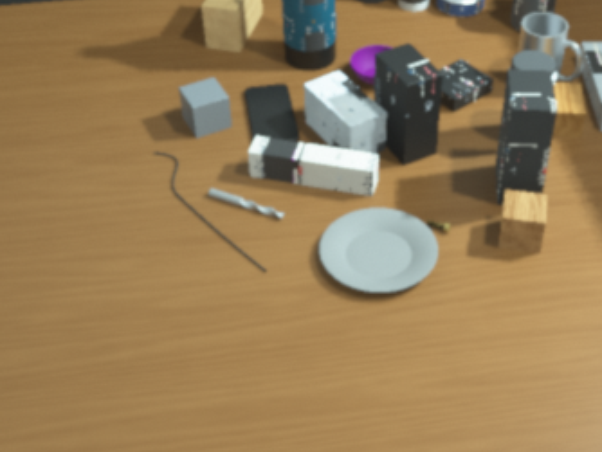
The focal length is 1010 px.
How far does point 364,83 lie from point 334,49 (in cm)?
8.6

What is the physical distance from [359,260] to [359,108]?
0.836 feet

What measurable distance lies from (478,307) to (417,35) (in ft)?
2.09

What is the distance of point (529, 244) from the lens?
1368 mm

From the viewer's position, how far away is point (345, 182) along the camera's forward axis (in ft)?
4.81

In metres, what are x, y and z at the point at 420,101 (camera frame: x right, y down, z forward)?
(0.172, -0.178, 1.445)

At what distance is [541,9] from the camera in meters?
1.72

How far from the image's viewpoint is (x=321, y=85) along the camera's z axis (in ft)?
5.07

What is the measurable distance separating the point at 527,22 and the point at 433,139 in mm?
271

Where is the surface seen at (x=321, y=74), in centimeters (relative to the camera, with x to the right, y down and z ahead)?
(3.5, -25.3, 169.2)

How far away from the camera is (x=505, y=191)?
4.536 ft

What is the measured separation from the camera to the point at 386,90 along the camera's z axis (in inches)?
58.24

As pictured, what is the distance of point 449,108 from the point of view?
1.61 m

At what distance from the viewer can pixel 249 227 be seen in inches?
56.35

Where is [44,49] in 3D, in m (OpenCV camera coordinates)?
(-0.443, -0.305, 1.770)

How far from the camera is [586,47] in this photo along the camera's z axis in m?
1.66
